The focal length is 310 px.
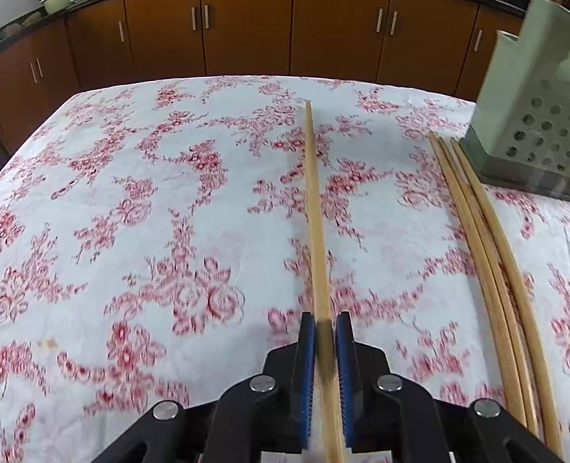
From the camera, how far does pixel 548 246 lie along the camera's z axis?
0.496 feet

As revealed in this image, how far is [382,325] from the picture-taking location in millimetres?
126

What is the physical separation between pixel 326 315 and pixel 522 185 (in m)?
0.186

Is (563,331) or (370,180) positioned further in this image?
(370,180)

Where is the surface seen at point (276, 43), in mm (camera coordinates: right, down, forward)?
(-56, -769, 1123)

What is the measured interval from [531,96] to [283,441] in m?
0.213

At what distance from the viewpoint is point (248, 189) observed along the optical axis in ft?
0.599

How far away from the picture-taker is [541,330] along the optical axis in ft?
0.379

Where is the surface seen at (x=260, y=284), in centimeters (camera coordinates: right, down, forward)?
(-1.1, 2.4, 14.0)

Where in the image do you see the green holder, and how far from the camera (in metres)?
(561,116), 0.136 metres

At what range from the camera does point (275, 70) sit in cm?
121.8

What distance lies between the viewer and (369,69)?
1165 mm

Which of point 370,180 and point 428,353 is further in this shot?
point 370,180

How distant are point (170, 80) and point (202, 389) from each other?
0.303 m

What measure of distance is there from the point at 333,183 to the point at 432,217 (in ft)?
0.204

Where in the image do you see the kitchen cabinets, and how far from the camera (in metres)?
[244, 25], 1.068 metres

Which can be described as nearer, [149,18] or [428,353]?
[428,353]

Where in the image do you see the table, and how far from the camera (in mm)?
[72,218], 169 mm

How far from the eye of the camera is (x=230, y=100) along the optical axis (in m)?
0.253

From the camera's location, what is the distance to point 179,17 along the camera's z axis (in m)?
1.037
